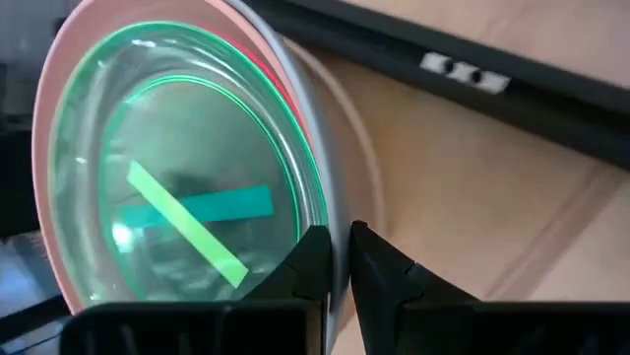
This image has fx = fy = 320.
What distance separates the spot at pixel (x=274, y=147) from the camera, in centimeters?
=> 13.1 centimetres
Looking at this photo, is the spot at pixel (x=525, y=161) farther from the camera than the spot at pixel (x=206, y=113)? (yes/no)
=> no
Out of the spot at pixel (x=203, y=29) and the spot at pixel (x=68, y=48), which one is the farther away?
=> the spot at pixel (x=68, y=48)
